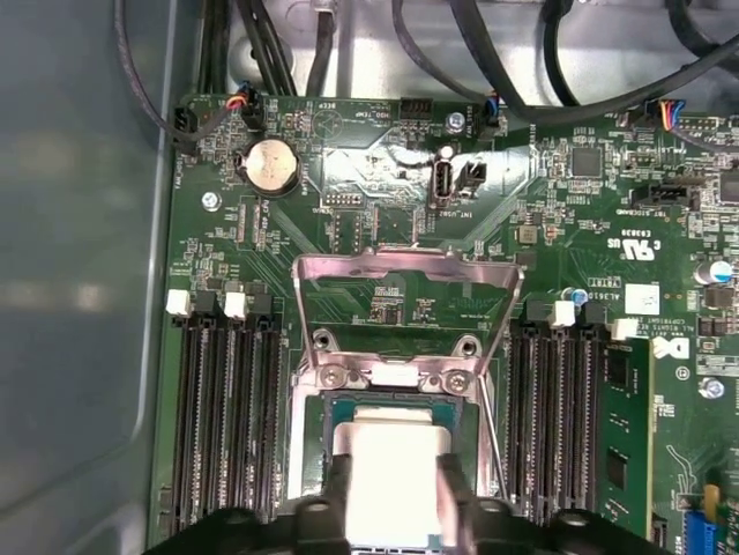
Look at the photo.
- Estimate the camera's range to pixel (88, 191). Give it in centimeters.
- Around 13.4 cm.
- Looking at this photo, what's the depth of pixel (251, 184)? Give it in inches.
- Around 7.0 in.
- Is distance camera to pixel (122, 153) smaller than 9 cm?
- No.
